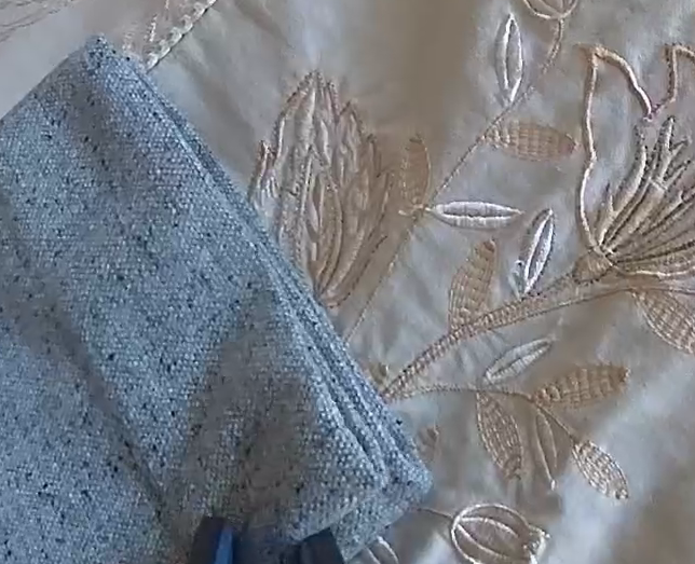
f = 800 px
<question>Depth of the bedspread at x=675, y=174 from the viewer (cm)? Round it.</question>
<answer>16 centimeters</answer>
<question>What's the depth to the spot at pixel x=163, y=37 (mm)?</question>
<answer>223 millimeters</answer>
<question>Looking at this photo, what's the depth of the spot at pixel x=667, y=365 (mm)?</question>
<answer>159 millimeters</answer>
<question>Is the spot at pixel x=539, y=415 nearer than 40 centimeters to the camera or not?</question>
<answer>yes</answer>
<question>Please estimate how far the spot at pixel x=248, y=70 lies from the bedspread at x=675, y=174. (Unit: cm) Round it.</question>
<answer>11 centimeters</answer>
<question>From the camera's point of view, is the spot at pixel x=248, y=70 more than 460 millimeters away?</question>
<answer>no</answer>
